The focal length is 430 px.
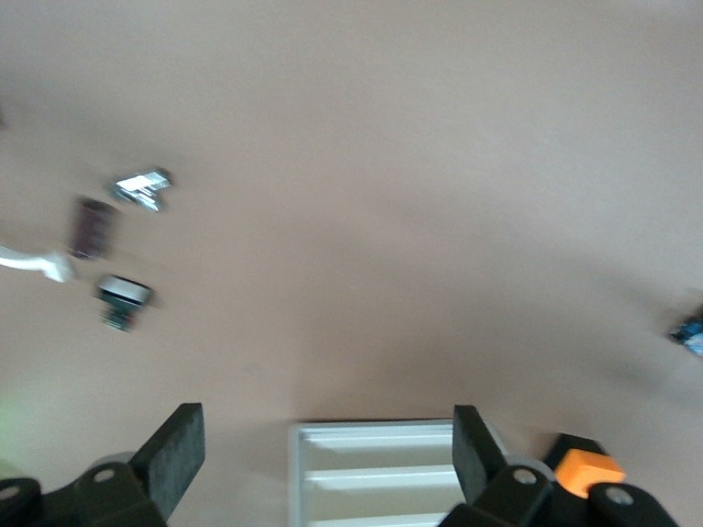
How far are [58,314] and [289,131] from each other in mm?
355

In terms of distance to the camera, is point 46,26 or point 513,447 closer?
point 46,26

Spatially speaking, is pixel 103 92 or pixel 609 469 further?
pixel 609 469

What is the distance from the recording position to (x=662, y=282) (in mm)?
571

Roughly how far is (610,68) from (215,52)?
0.415m

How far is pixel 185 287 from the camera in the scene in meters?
0.509

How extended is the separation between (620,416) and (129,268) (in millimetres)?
736

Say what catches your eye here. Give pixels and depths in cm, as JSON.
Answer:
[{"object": "brown block", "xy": [92, 226], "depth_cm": 45.0}]

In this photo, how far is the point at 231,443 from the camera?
23.91 inches

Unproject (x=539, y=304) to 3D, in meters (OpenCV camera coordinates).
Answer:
(0.247, 0.049, 0.567)

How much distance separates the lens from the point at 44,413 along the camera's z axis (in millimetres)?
560

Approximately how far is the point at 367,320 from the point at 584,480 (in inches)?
16.02

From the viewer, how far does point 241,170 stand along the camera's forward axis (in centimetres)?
46.3

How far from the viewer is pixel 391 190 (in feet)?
1.598

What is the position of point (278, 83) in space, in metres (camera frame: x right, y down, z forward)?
(-0.078, -0.188, 0.433)

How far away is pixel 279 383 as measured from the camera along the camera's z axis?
22.68 inches

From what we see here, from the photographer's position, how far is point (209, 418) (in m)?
0.587

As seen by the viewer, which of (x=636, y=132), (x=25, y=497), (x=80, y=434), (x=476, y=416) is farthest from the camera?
(x=80, y=434)
